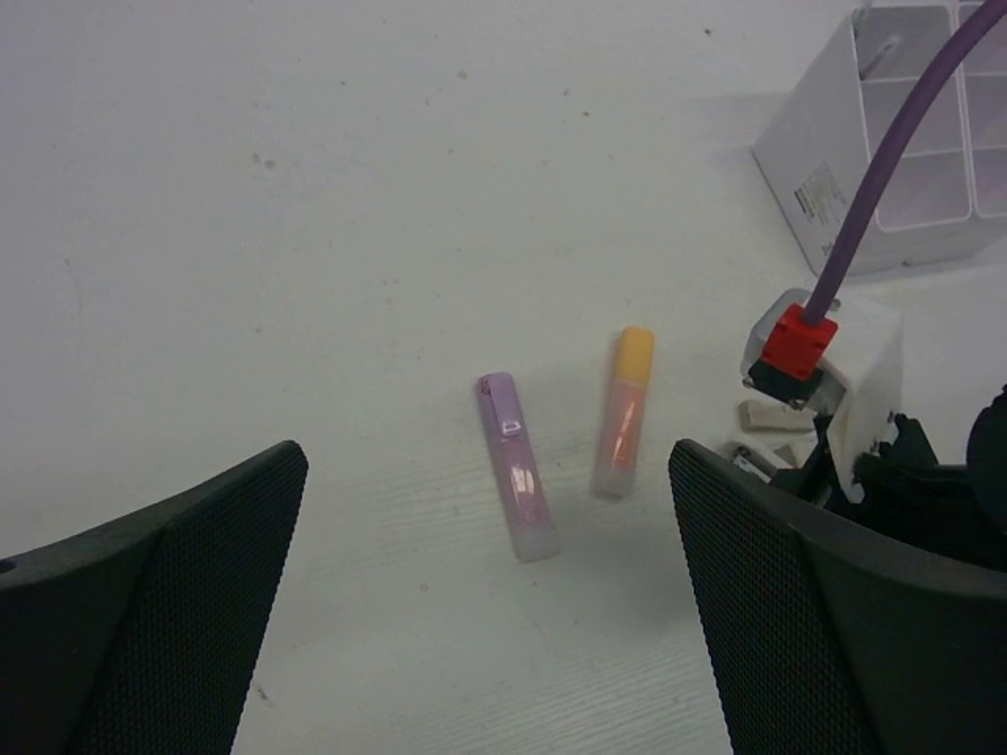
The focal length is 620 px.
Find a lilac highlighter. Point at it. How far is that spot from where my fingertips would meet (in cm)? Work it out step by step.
Where the fingertips would meet: at (479, 483), depth ≈ 14.8 cm
Lilac highlighter: at (532, 530), depth ≈ 36.6 cm
Forward = object depth − fingertip depth = 36.6 − 14.8 = 21.8 cm
Right of the fingertips ≈ 2.0 cm
Down from the fingertips ≈ 6.4 cm
Distance = √(forward² + right² + down²) = √(21.8² + 2.0² + 6.4²) = 22.8 cm
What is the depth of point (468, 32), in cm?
52.7
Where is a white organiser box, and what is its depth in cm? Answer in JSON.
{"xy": [941, 211], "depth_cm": 47.6}
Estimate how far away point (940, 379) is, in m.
0.487
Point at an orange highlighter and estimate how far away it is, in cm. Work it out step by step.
Location: (623, 416)
Edge pixels: (611, 496), (639, 327)
Apparent size = √((639 − 611)² + (496 − 327)²) = 171 px
Physical size ≈ 11.8 cm
Depth = focal length × physical size ÷ apparent size = 620 × 11.8 ÷ 171 = 42.8 cm
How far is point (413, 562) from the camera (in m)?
0.351
